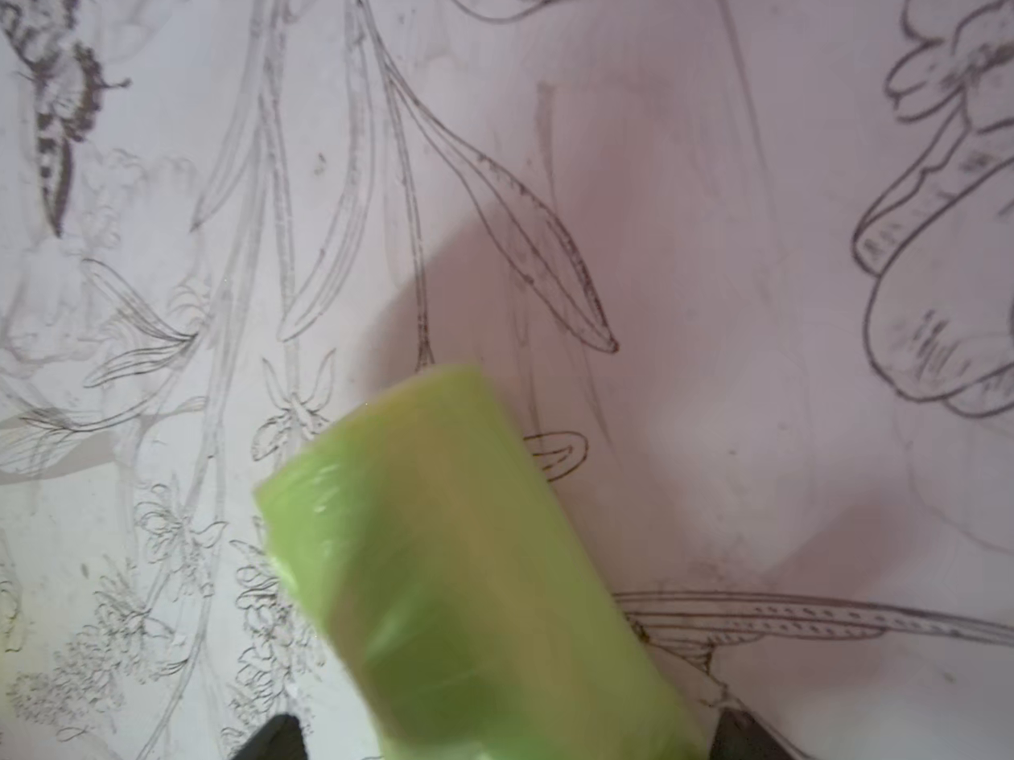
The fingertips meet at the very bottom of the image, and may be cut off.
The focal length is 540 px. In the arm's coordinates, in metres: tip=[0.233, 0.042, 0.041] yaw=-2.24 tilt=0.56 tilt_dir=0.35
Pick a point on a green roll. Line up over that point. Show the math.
Green roll: at (482, 618)
Going straight down, the gripper lands at: (509, 747)
Offset right in the image ≈ -0.004 m
Offset up in the image ≈ 0.024 m
Image right, in the arm's axes = (cos(yaw), sin(yaw)) = (cos(-2.24), sin(-2.24)) = (-0.620, -0.784)
Image up, in the arm's axes = (-sin(yaw), cos(yaw)) = (0.784, -0.620)
Move = offset right × image right + offset up × image up = -0.004 × (-0.620, -0.784) + 0.024 × (0.784, -0.620) = (0.021, -0.012) m
Goal = tip + move = (0.233, 0.042) + (0.021, -0.012) = (0.254, 0.030) m
Distance to move = √(0.021² + (-0.012)²) = 0.024 m
Lined up before the move (within 0.02 m)? 0.024 ≥ 0.02, so no
